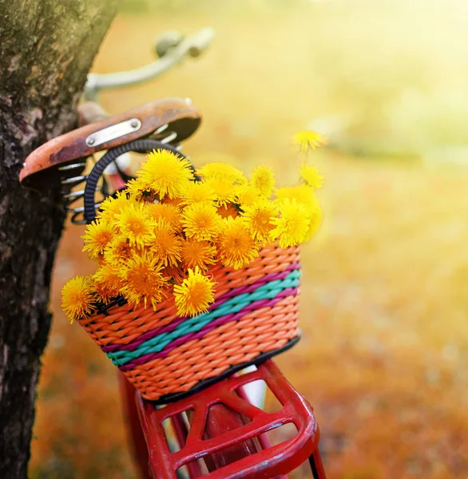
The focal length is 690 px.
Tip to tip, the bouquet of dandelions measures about 254 millimeters.
